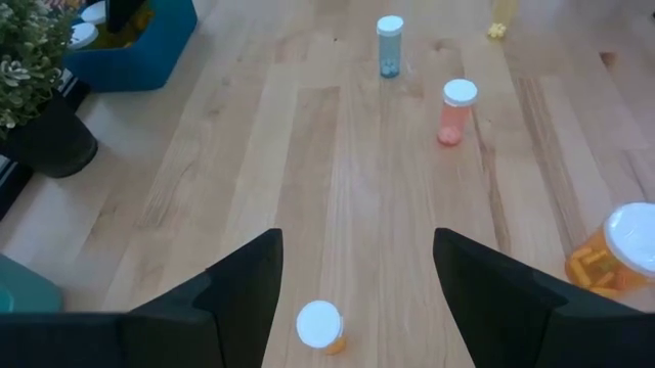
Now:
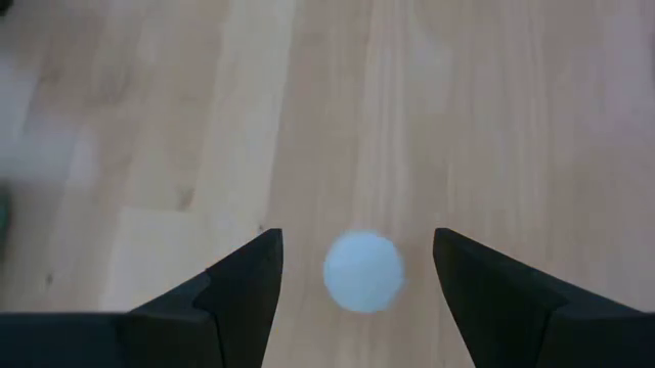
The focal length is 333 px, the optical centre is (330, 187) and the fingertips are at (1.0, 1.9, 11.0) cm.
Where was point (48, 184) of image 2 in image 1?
[96, 289]
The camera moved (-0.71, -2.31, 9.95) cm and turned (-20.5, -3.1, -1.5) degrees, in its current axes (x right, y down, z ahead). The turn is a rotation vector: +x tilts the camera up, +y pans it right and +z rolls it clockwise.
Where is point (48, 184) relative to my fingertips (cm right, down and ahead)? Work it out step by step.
Same point in image 1: (96, 289)
Lens distortion: small
With the camera's turn undone = (96, 289) rotated by (20.5, 3.1, 1.5) degrees = (129, 160)
Parallax in x = 129 − 48 = 81 px
Pixels from centre = 129 − 330 = -201 px
Depth = (focal length × move right − pixels from centre × move ahead) ÷ parallax = (333 × (-0.71) − (-201) × 9.95) ÷ 81 = (-236.43 − (-1999.95)) ÷ 81 = 1763.52 ÷ 81 = 21.8 cm
Right of the camera ≈ -18.8 cm
Down from the camera ≈ -0.2 cm
Offset = (right, down, depth) − fingertips = (-18.8, -0.2, 21.8) − (1.0, 1.9, 11.0) = (-19.8, -2.1, 10.8) cm
Would closing now pinch that exact spot? no
